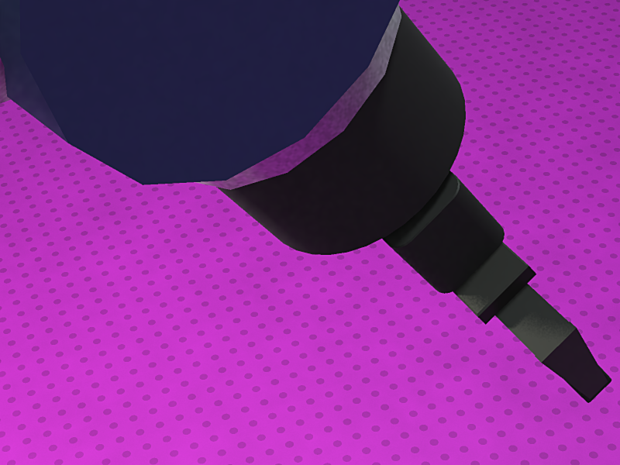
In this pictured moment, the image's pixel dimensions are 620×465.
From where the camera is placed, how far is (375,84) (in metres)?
0.290

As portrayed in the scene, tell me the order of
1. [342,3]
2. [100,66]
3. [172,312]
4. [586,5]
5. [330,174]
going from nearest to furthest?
[100,66]
[342,3]
[330,174]
[172,312]
[586,5]

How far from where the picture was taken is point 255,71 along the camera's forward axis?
9.91 inches

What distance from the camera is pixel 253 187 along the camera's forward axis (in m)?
0.307

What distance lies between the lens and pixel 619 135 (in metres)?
1.130

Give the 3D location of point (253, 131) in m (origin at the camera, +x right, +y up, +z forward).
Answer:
(-0.012, 0.022, 0.259)

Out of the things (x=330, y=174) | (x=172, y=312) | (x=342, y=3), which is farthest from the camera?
(x=172, y=312)

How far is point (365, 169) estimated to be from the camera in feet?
1.001

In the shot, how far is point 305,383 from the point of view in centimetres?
90.6

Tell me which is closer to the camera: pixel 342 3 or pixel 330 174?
pixel 342 3

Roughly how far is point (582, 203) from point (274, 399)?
1.115 feet

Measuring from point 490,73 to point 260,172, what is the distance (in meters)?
0.963

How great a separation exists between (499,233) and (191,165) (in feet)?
0.385

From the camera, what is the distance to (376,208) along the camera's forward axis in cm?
31.5

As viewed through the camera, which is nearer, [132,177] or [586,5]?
[132,177]

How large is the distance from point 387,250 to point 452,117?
70.0 centimetres

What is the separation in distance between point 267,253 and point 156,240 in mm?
99

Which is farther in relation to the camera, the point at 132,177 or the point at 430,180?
the point at 430,180

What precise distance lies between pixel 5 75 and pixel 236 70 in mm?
46

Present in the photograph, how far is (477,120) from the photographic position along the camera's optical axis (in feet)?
3.813

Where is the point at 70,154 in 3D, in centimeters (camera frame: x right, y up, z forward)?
(-22.7, 7.4, 115.7)

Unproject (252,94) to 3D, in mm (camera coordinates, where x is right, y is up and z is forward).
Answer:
(-12, 29, 254)

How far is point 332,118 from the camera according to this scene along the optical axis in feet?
0.938
